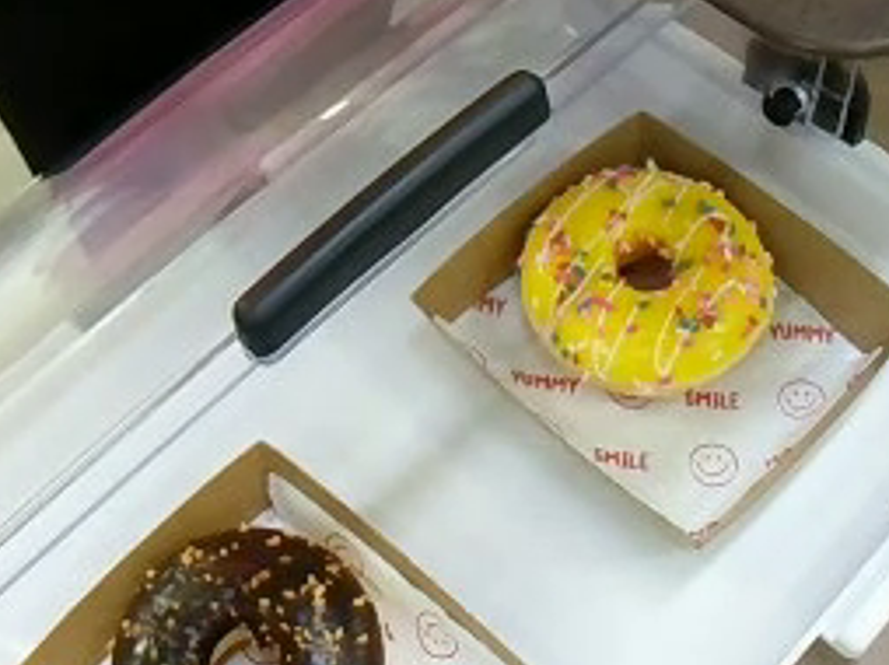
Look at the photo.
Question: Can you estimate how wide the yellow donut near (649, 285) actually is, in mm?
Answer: 90 millimeters.

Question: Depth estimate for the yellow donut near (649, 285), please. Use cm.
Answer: 46.7 centimeters.

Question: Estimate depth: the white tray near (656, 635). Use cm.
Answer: 43.1 centimeters.

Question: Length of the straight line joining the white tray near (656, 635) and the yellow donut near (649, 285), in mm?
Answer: 129 millimeters.

